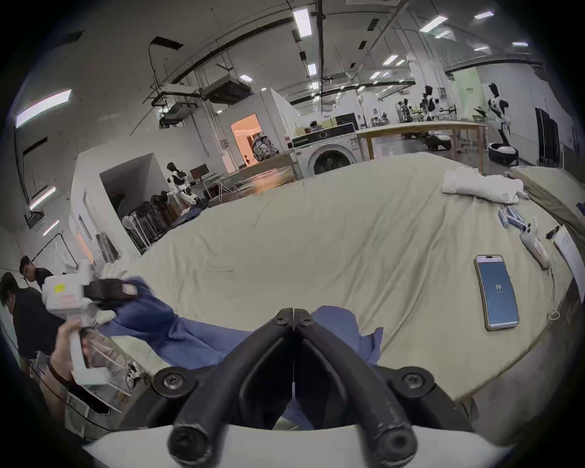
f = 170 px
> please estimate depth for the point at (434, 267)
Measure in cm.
Somewhere near 25 centimetres.
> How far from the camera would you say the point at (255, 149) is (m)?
Roughly 1.78 metres.
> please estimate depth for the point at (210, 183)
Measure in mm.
5370 millimetres from the camera.
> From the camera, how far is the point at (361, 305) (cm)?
The camera is 26 centimetres from the point at (361, 305).
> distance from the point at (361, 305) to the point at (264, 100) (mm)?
approx 7030 millimetres
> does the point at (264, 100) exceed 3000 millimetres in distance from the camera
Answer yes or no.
yes
